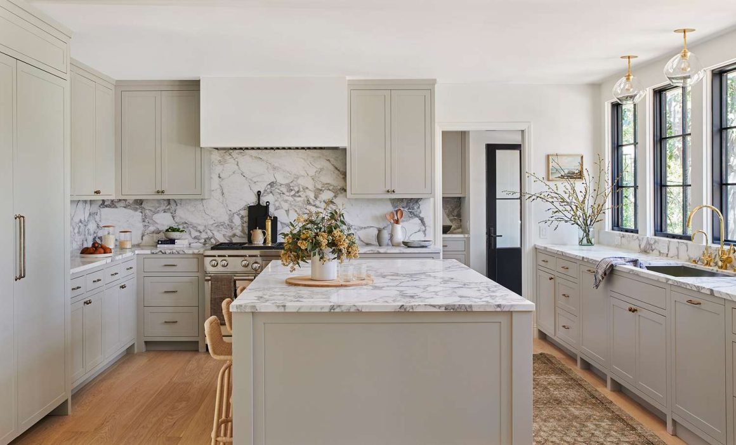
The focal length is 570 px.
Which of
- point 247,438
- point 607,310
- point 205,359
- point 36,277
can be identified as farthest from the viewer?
point 205,359

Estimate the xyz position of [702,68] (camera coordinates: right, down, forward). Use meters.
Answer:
(1.78, -0.82, 3.01)

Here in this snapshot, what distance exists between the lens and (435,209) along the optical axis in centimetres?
568

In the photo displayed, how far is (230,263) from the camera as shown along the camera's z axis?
5.04m

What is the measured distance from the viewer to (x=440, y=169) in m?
5.64

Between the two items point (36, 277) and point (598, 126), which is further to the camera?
point (598, 126)

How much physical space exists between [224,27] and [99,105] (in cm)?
193

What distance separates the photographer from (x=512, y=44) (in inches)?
163

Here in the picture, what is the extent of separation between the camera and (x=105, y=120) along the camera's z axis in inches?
199

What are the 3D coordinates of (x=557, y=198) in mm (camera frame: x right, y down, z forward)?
(1845, -235, 5508)

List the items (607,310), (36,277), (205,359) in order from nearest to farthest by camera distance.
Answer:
(36,277) < (607,310) < (205,359)

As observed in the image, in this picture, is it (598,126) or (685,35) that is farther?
(598,126)

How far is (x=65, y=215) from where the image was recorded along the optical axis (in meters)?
3.51

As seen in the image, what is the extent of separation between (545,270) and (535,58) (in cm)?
191

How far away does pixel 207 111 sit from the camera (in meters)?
5.09

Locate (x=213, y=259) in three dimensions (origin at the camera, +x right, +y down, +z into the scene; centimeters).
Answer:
(-138, 33, 504)

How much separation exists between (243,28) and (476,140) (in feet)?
13.7

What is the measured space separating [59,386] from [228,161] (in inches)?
106

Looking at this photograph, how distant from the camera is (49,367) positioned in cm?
334

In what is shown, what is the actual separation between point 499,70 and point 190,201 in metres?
3.18

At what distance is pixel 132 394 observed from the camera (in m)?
3.99

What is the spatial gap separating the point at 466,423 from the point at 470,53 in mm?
2914

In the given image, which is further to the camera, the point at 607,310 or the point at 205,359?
the point at 205,359
